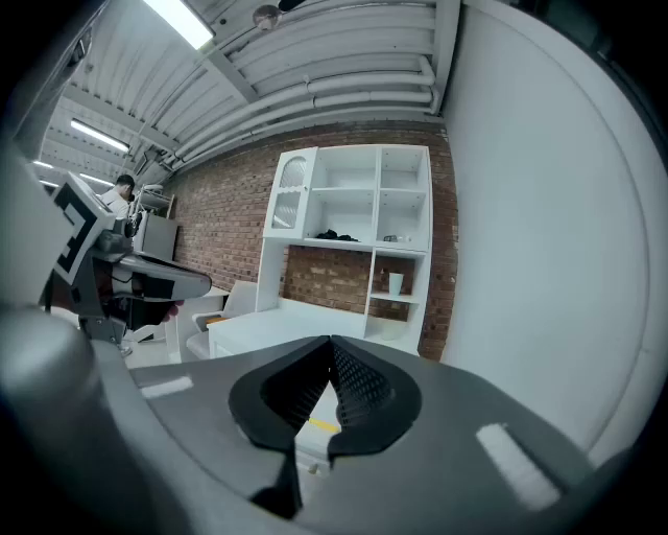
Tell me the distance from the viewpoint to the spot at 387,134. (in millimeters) ~1160 mm
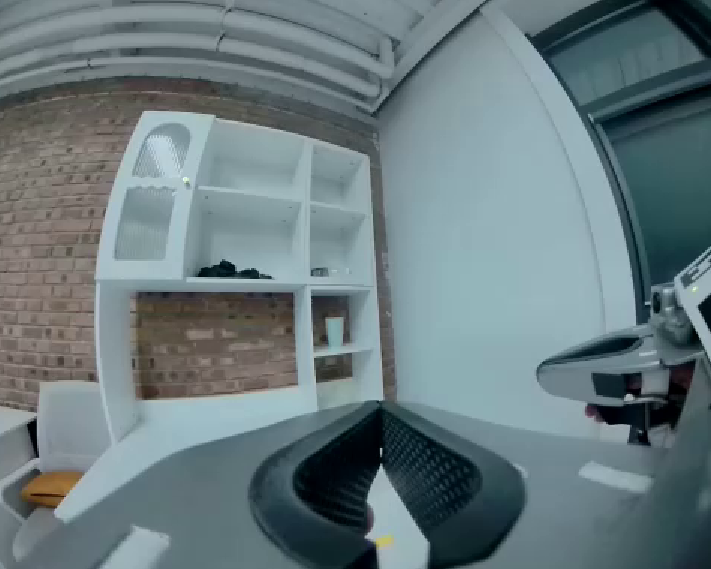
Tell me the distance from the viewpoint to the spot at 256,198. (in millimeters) ~806 mm
